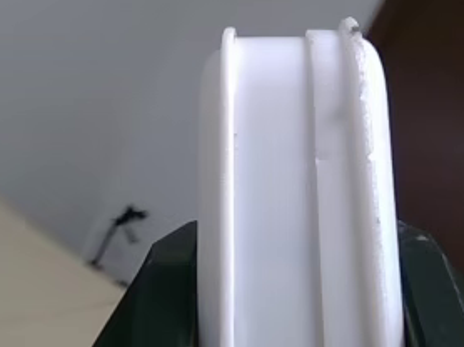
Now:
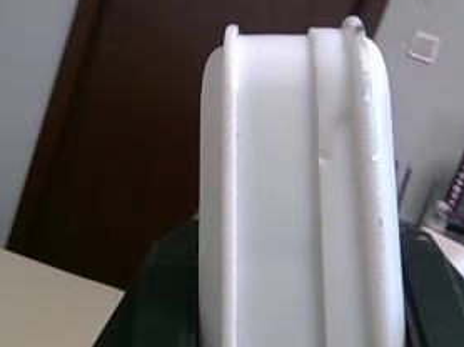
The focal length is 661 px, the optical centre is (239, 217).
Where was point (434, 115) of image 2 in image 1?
out of view
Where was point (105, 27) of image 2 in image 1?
hidden
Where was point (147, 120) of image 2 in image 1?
hidden
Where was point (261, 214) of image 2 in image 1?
moved
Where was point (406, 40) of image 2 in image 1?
out of view
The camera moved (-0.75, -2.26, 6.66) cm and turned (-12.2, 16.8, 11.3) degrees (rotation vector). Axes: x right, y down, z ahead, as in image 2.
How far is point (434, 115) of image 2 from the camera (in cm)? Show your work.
Same point in image 1: out of view, so can't triangulate
Depth ≈ 219.1 cm
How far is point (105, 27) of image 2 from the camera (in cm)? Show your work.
Same point in image 1: hidden, so can't triangulate
Depth ≈ 215.7 cm
